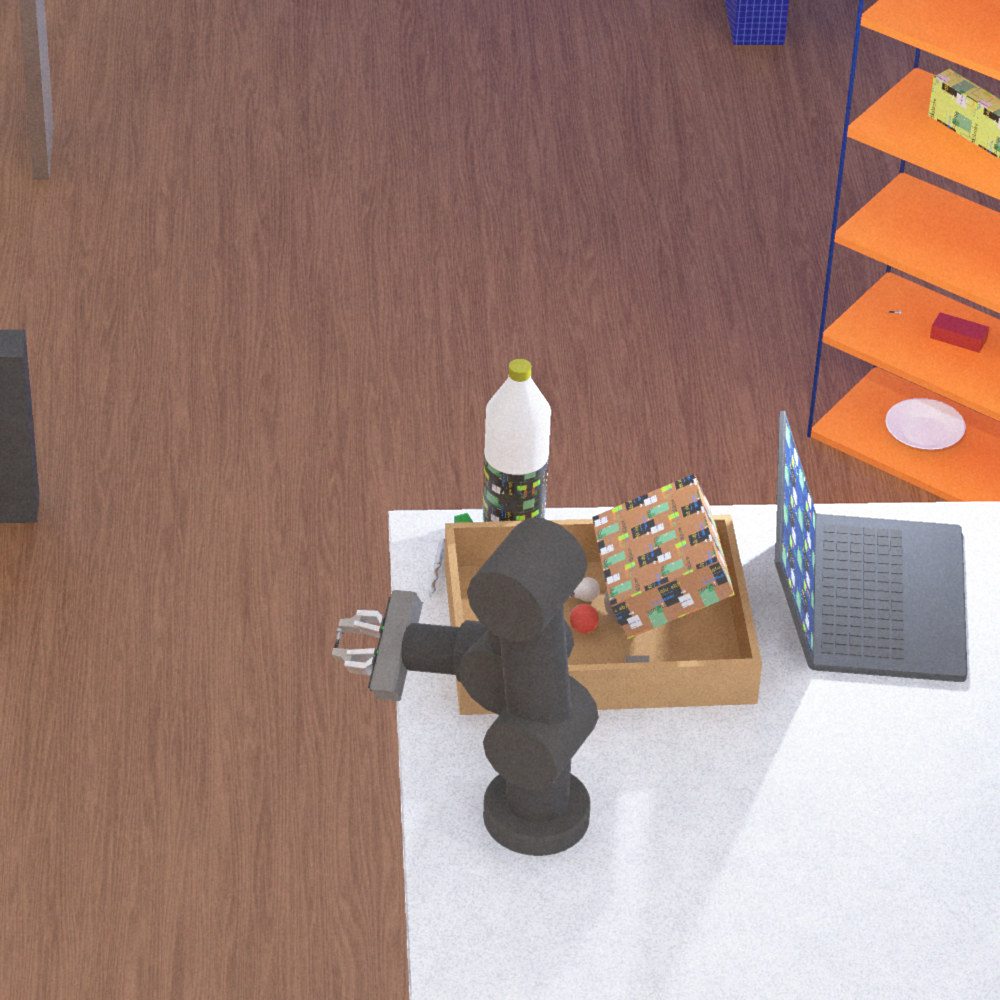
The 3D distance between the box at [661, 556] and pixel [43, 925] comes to 1.37 metres.
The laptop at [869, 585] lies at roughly 4.50 metres from the camera.
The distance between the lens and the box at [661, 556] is 4.31 metres.
